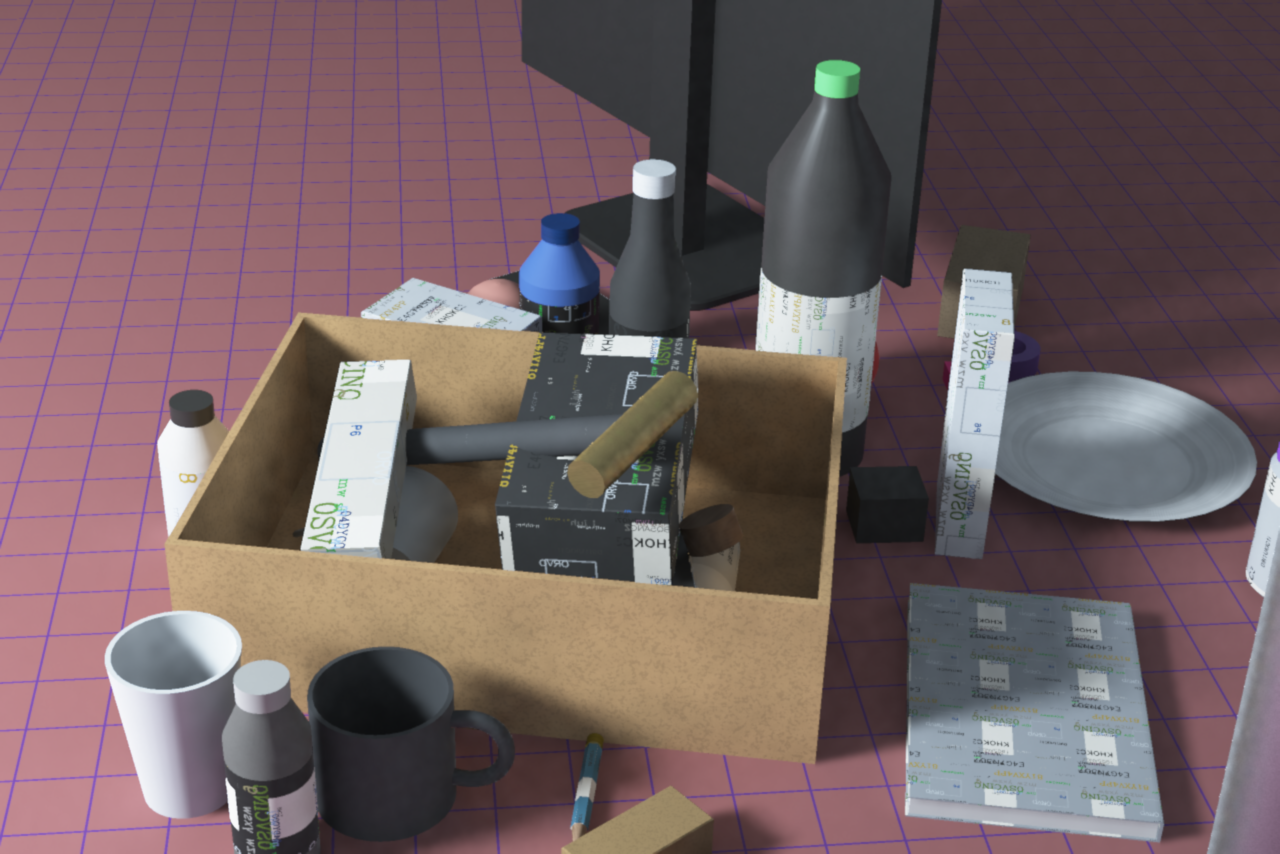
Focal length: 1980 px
At what distance from the camera does the pencil seen at (587, 785) appear? Answer in m. A rough figure will do.

1.2 m

Depth of the spot at pixel (471, 618) from the viewer? Answer in m. A rough figure will do.

1.2 m

Need depth of the monitor seen at (738, 109) from the camera. Answer in m. A rough figure will do.

1.7 m

How far is the box seen at (974, 412) from the pencil seen at (587, 785)? Answer in m. A rough figure will do.

0.4 m

Does the camera see the spot at pixel (212, 750) from a shorter distance than the spot at pixel (468, 550)?

yes

What is the depth value of the book seen at (1028, 714)? Answer in m. A rough figure will do.

1.2 m

Is the camera closer to the box seen at (974, 412) than to the spot at pixel (284, 86)?

yes

